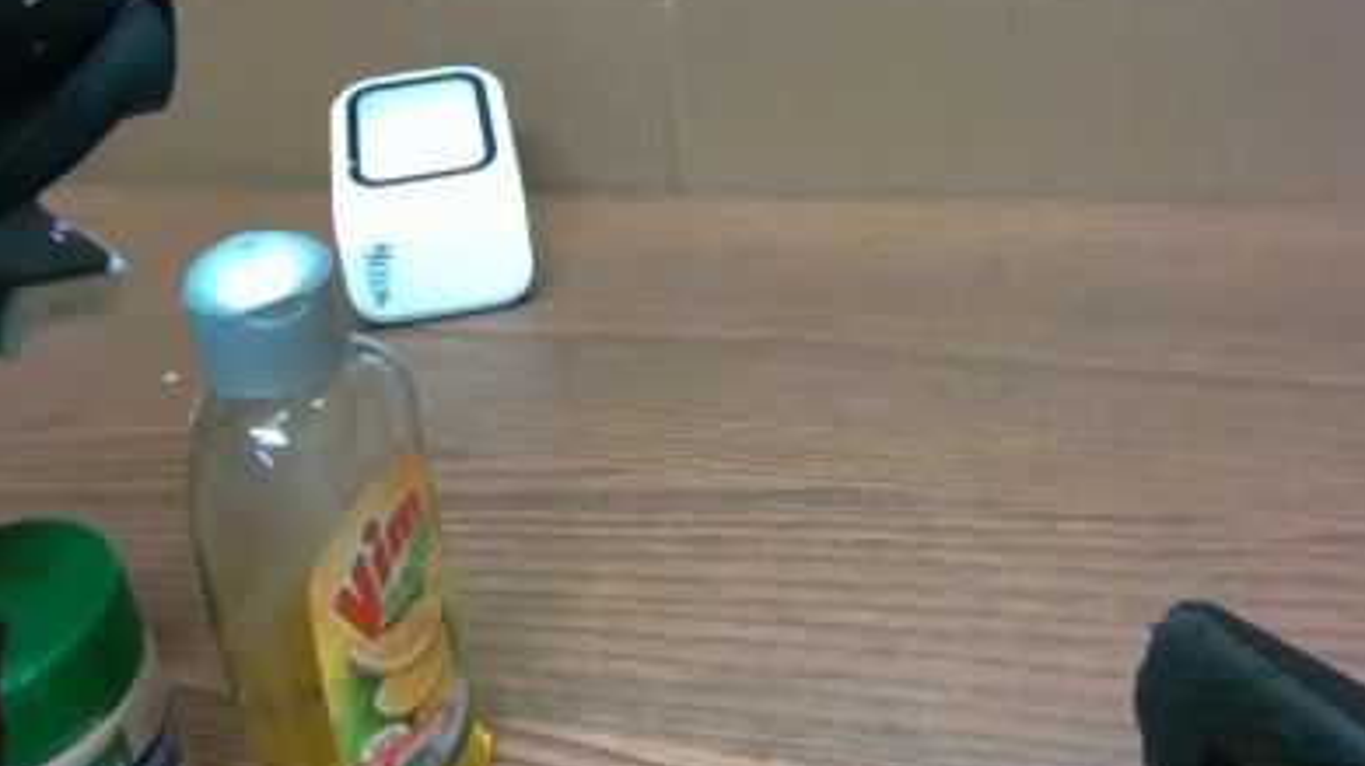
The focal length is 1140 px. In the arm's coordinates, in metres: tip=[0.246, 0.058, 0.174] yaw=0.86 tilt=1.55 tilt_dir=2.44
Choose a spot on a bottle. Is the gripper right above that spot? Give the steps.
Bottle: at (316, 536)
Spot straight below the gripper: below the image
Error right in the image ≈ -0.069 m
Error up in the image ≈ 0.117 m
Image right, in the arm's axes = (cos(yaw), sin(yaw)) = (cos(0.86), sin(0.86)) = (0.652, 0.758)
Image up, in the arm's axes = (-sin(yaw), cos(yaw)) = (-0.758, 0.652)
Move = error right × image right + error up × image up = -0.069 × (0.652, 0.758) + 0.117 × (-0.758, 0.652) = (-0.134, 0.024) m
New position = tip + move = (0.246, 0.058) + (-0.134, 0.024) = (0.112, 0.082) m
Distance to move = √((-0.134)² + 0.024²) = 0.136 m
Lined up (within 0.02 m)? 0.136 ≥ 0.02, so no
